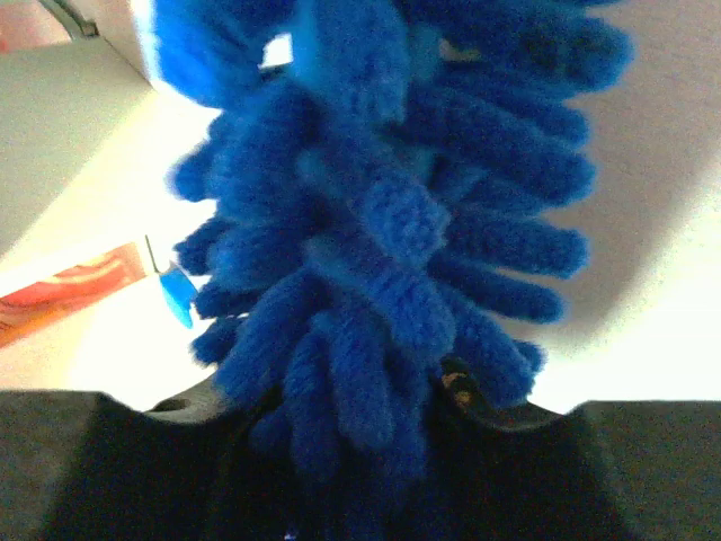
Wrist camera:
So how far away from us is pixel (398, 291) in this picture?
74 mm

Could you tell me how far apart pixel (594, 32) and pixel (406, 524) really are?
92 mm

Which is farther out, pixel (357, 519) or pixel (72, 339)?
pixel (72, 339)

does pixel (594, 32) sit further than 100 mm away from the lens
Return a boolean.
false

Can you tell how far pixel (406, 524) is from the camera?
79 mm

How far is pixel (282, 372) from where the picture was taken?
83 mm

